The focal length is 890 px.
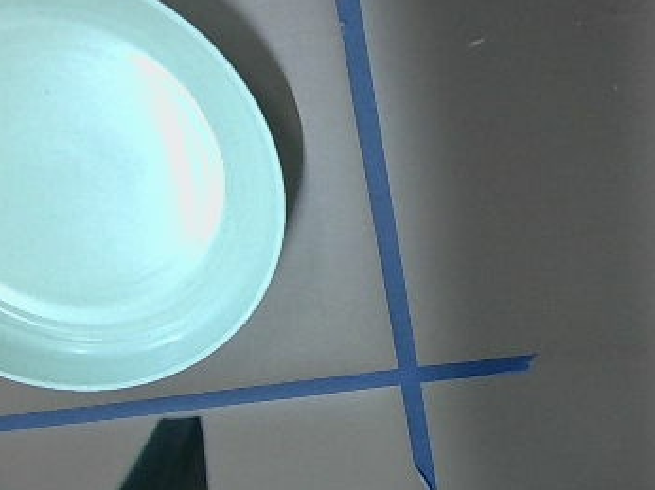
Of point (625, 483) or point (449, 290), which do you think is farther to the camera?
point (625, 483)

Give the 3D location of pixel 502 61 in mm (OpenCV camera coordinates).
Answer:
(73, -77, 364)

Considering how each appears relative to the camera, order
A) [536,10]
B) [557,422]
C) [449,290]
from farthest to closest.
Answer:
[557,422] > [449,290] > [536,10]

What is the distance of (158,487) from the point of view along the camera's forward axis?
0.403 ft

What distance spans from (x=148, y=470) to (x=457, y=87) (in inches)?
10.83

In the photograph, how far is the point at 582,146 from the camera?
0.378m

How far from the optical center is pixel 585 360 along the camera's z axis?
0.428 m

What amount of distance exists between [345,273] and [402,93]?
91 millimetres

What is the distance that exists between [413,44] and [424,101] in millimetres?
25

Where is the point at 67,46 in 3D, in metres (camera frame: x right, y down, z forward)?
(-0.106, -0.082, 0.372)

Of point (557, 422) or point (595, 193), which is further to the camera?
point (557, 422)

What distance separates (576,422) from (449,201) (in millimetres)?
141

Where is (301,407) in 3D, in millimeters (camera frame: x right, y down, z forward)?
(-13, 82, 455)

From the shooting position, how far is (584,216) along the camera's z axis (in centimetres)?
39.3

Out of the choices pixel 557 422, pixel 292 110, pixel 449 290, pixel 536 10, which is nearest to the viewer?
pixel 536 10

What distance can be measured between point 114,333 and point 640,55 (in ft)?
0.881

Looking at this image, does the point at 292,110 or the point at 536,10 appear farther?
the point at 292,110

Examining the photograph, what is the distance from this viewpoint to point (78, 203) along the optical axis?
405mm

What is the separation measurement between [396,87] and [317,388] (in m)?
0.161

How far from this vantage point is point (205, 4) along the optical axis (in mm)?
365

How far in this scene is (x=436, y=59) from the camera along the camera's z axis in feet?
1.203

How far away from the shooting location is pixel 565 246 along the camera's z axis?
40.1cm

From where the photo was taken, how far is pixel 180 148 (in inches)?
15.31
